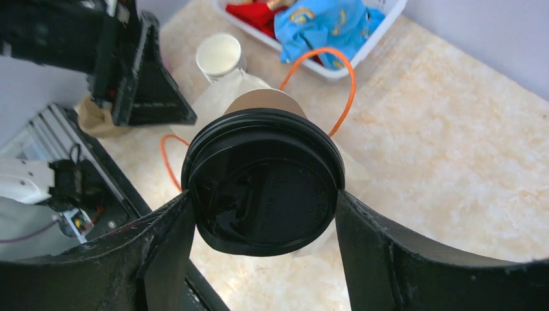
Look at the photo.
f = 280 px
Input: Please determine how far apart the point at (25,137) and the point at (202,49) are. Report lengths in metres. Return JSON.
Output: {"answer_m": 0.555}
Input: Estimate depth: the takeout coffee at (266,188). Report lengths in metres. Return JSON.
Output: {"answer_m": 0.139}
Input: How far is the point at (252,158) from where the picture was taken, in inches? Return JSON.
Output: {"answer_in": 5.1}
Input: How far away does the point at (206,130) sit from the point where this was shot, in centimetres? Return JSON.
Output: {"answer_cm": 13.4}
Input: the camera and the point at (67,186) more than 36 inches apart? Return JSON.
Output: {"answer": false}
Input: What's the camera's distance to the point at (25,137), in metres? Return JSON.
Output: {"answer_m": 0.712}
